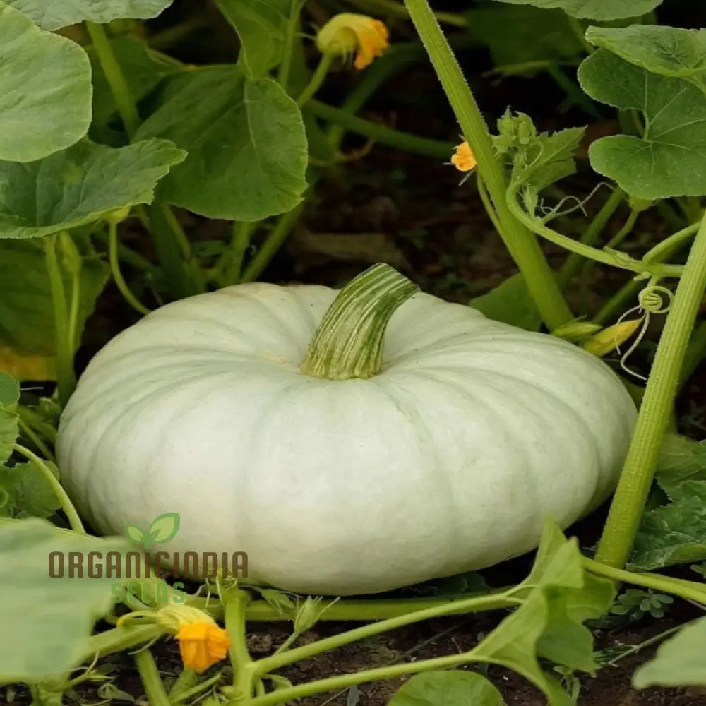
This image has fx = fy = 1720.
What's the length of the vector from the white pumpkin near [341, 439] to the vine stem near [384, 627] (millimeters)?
136 millimeters

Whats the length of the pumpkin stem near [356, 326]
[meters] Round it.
0.08 meters

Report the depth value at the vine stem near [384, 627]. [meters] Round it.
0.82 meters

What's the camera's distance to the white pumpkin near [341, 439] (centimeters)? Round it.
93 centimeters

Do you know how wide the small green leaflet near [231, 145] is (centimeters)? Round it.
11 centimeters

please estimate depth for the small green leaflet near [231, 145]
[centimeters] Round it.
112 centimeters

